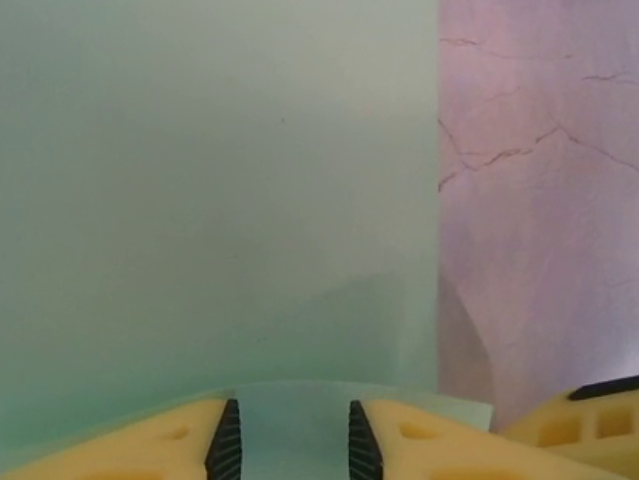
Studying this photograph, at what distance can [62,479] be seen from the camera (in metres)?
0.07

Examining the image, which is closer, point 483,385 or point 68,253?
point 68,253

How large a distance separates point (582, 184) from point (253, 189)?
0.332ft

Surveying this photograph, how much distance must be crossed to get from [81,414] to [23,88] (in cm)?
4.9

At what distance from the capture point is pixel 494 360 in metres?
0.15

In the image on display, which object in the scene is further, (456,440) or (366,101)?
(366,101)

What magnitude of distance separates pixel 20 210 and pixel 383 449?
5.7 cm

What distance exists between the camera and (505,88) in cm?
13.8

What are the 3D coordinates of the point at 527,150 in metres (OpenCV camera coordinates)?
(0.050, -0.022, 0.147)

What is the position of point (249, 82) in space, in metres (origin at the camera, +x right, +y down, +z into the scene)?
(-0.012, -0.026, 0.099)

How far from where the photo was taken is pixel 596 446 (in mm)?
129

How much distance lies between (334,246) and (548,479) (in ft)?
0.19

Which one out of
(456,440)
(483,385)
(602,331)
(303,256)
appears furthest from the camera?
(602,331)

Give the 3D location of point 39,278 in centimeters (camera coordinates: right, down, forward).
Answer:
(-4.0, 0.5, 8.4)

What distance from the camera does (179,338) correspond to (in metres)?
0.10

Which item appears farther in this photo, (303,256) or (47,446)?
(303,256)

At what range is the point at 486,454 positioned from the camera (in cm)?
7.3

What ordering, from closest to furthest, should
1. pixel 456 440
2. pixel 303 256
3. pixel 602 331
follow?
pixel 456 440
pixel 303 256
pixel 602 331

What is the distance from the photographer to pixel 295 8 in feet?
0.33

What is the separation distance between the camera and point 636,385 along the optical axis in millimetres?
143

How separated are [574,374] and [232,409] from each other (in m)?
0.12

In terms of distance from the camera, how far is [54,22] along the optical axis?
79mm

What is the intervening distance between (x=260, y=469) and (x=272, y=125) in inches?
2.42
